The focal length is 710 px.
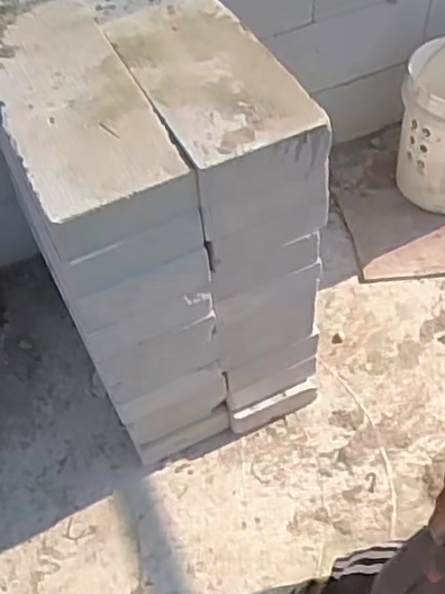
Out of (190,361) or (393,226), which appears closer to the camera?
(190,361)

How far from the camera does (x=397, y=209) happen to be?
5.701 ft

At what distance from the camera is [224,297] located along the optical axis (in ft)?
3.612

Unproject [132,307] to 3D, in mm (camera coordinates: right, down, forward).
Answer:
(-128, 15, 1015)

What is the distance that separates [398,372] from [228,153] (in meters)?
0.802

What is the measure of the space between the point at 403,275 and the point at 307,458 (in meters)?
0.513

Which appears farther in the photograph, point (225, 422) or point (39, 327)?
point (39, 327)

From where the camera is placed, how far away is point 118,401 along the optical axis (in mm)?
1163

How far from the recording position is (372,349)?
1543mm

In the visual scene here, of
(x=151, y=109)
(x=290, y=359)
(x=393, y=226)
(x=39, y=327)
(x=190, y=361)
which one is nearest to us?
(x=151, y=109)

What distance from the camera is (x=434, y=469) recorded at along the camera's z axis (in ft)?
4.589

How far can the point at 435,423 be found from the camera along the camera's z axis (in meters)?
1.446

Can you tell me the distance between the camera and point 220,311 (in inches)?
44.19

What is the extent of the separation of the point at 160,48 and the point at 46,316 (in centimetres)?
73.2

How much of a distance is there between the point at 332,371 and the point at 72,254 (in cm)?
77.4

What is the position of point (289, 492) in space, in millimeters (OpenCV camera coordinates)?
(130, 378, 1375)

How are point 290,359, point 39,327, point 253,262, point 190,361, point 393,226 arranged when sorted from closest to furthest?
point 253,262
point 190,361
point 290,359
point 39,327
point 393,226

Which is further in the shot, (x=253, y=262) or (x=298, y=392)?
(x=298, y=392)

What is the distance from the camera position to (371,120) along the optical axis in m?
1.824

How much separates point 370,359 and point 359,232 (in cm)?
34.5

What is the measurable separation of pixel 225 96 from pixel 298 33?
2.193ft

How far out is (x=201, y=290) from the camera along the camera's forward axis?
41.94 inches

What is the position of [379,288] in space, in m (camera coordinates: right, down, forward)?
(0.362, -0.019, 1.638)
